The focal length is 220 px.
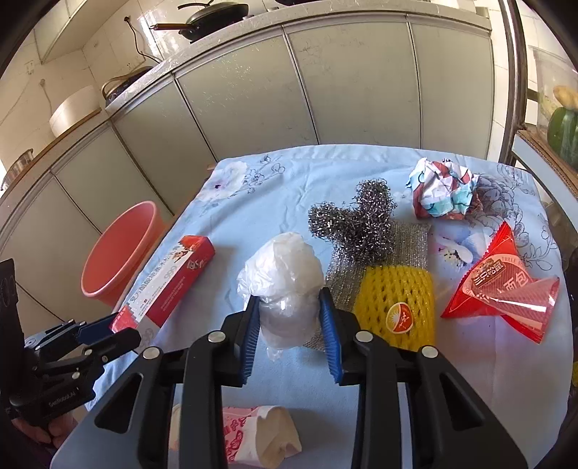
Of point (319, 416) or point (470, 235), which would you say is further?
point (470, 235)

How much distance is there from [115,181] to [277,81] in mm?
724

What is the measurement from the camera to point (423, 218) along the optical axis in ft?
0.591

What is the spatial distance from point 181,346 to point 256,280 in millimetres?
124

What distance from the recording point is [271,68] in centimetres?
53.8

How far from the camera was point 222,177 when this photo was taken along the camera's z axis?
33.4 cm

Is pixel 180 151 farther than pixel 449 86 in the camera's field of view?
Yes

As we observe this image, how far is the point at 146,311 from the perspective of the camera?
15.2 cm

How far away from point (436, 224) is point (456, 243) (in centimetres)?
2.7

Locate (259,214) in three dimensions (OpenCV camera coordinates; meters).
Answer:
(-0.034, -0.027, 0.253)

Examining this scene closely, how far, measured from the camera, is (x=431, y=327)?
0.341 ft

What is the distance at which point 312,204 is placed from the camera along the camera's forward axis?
236 mm

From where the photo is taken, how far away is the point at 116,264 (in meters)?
0.383

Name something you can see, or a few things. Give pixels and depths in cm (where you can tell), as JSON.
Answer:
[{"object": "steel wool scourer", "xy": [358, 224], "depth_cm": 15.1}, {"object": "pink paper packet", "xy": [260, 437]}, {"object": "crumpled white plastic bag", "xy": [285, 285], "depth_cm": 10.7}, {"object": "silver mesh cloth", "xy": [412, 245]}, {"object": "crumpled printed paper", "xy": [444, 188], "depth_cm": 15.0}, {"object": "yellow foam fruit net", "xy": [397, 307]}]

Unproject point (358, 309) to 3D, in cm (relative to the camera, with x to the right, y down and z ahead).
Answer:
(4.3, 4.4, 12.7)

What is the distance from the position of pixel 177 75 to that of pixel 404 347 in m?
0.870

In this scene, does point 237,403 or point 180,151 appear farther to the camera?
point 180,151

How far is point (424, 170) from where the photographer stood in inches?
6.22
